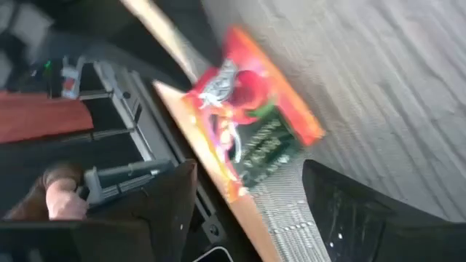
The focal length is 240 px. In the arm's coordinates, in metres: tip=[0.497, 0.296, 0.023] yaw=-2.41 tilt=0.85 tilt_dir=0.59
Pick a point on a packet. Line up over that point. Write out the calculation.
Packet: pixel (250, 138)
Going straight down, the gripper lands at: (272, 164)
Offset right in the image ≈ -0.014 m
Offset up in the image ≈ 0.011 m
Image right, in the arm's axes = (cos(yaw), sin(yaw)) = (cos(-2.41), sin(-2.41)) = (-0.744, -0.668)
Image up, in the arm's axes = (-sin(yaw), cos(yaw)) = (0.668, -0.744)
Move = offset right × image right + offset up × image up = -0.014 × (-0.744, -0.668) + 0.011 × (0.668, -0.744) = (0.018, 0.001) m
Goal = tip + move = (0.497, 0.296) + (0.018, 0.001) = (0.515, 0.297) m
Length of the move = √(0.018² + 0.001²) = 0.018 m
Lined up before the move (within 0.02 m)? 0.018 < 0.02, so yes
